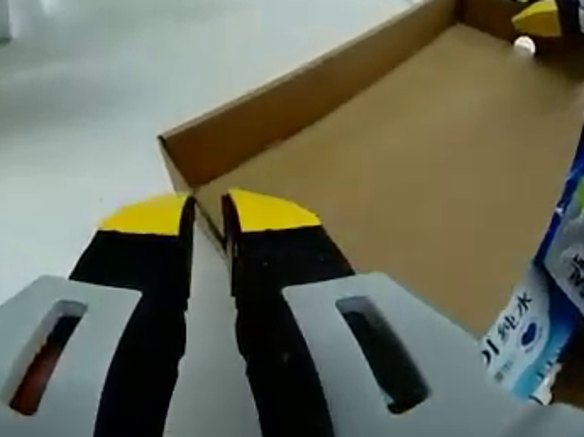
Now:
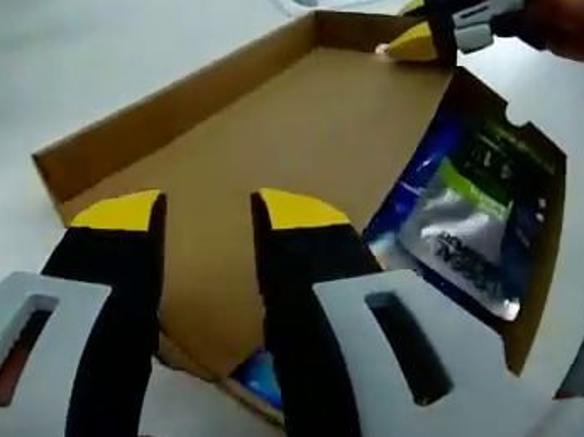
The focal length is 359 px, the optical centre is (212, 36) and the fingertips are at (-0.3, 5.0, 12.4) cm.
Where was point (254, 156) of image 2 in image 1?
[395, 147]
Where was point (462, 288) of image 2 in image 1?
out of view
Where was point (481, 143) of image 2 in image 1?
out of view
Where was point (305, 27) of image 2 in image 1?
[445, 3]
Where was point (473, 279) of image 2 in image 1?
out of view
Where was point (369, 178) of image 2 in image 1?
[524, 187]
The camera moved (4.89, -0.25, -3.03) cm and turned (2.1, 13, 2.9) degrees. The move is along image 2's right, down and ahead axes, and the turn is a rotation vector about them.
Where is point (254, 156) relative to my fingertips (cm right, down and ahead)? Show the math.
Same point in image 1: (395, 147)
Lens distortion: too large to triangulate
Estimated depth ≈ 22.7 cm
Right of the camera ≈ 2.8 cm
Down from the camera ≈ 8.0 cm
From the fingertips = (right, down, depth) − fingertips = (2.8, 8.0, 22.7) − (-0.3, 5.0, 12.4) = (3.1, 3.0, 10.3) cm
If I closed now, would that point be between the fingertips? no
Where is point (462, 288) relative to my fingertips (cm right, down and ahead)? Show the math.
Same point in image 1: out of view, so can't triangulate
Estimated depth ≈ 13.5 cm
Right of the camera ≈ 15.2 cm
Down from the camera ≈ 15.4 cm
From the fingertips = (right, down, depth) − fingertips = (15.2, 15.4, 13.5) − (-0.3, 5.0, 12.4) = (15.5, 10.4, 1.1) cm
If I closed now, would that point be between the fingertips? no
